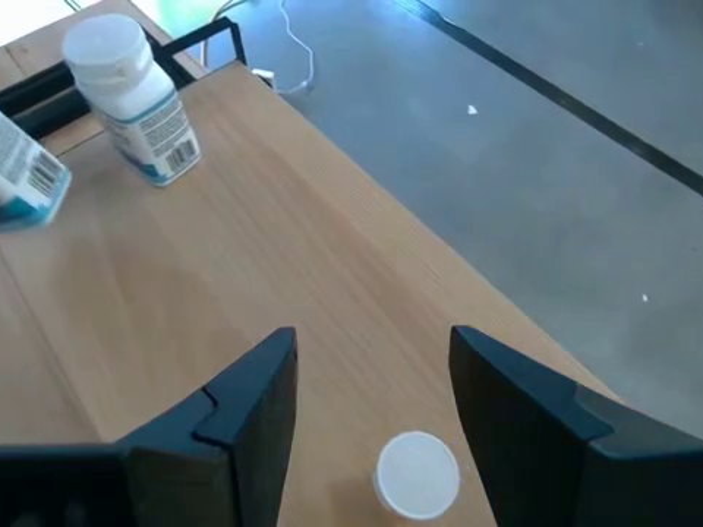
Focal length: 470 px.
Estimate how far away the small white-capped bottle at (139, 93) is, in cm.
25.5
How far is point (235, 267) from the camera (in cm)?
26.0
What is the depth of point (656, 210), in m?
1.456
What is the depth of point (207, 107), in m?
0.321
